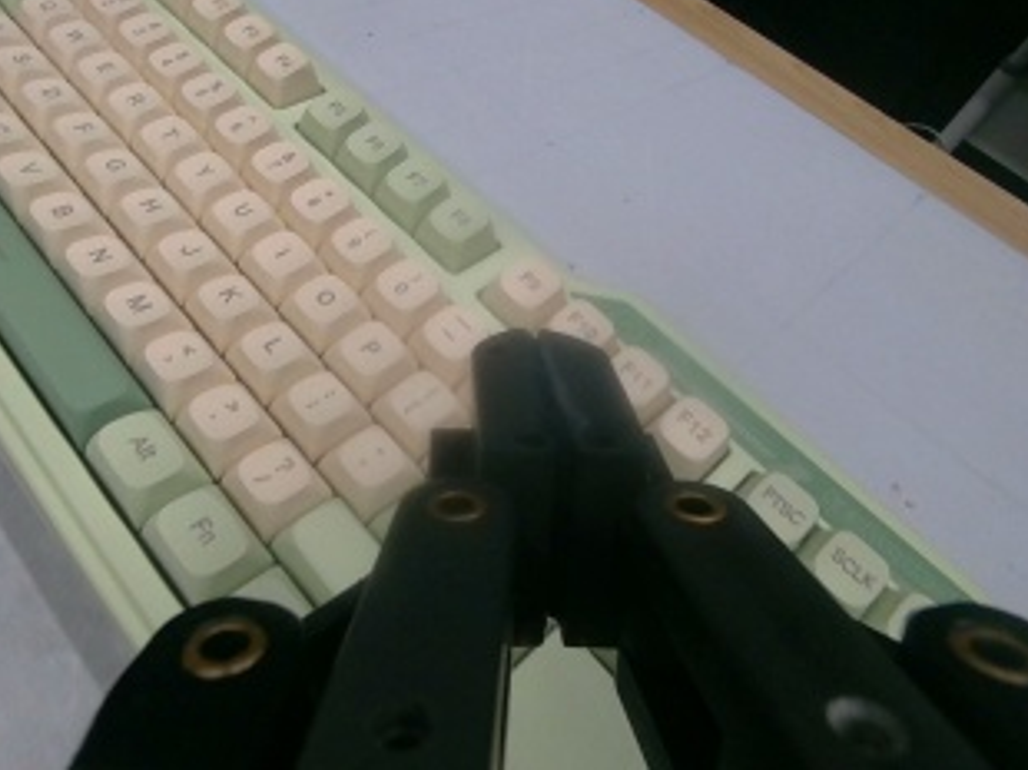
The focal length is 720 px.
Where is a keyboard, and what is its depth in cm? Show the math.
Pixel: (207, 277)
Endpoints: (116, 619), (462, 182)
Size in the image = √((462 − 116)² + (619 − 182)²) = 557 px
Physical size ≈ 14.4 cm
Distance from the camera = focal length × physical size / size in the image = 720 × 14.4 / 557 = 18.6 cm
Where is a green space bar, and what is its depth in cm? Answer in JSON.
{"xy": [81, 380], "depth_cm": 15.9}
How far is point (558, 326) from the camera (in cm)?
18.8
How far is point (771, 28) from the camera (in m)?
1.628
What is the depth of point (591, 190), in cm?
29.0
